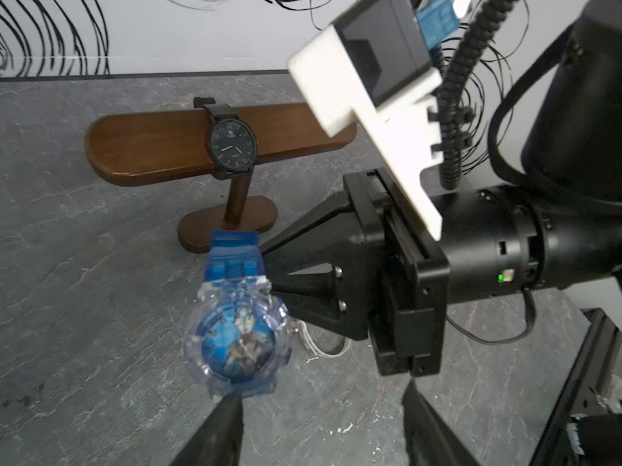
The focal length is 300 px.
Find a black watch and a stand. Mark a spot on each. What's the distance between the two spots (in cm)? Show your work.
Black watch: pixel (233, 148), depth ≈ 24.2 cm
Stand: pixel (154, 150), depth ≈ 21.5 cm
Offset in the image plane ≈ 5.0 cm
Depth offset = 24.2 - 21.5 = 2.7 cm
Distance = √(offset in the image plane² + depth offset²) = √(5.0² + 2.7²) = 5.7 cm
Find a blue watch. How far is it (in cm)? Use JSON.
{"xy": [237, 336], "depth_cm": 10.1}
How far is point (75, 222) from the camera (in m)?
0.32
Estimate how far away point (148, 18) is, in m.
0.44
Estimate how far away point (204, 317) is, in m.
0.10
